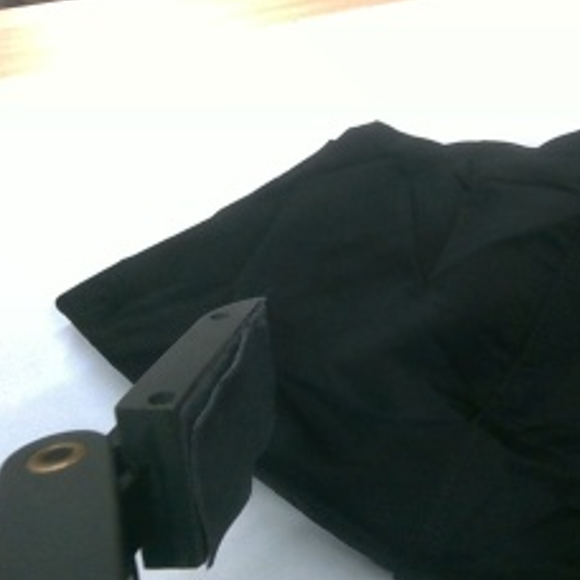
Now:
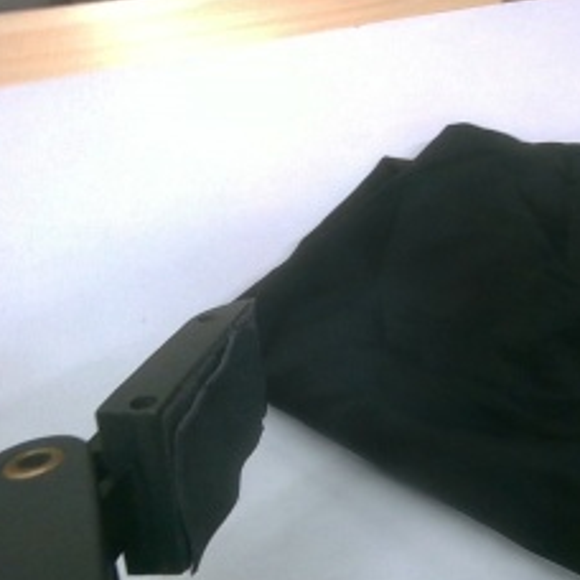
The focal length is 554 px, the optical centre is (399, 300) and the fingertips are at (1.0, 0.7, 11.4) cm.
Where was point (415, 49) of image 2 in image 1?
[347, 48]
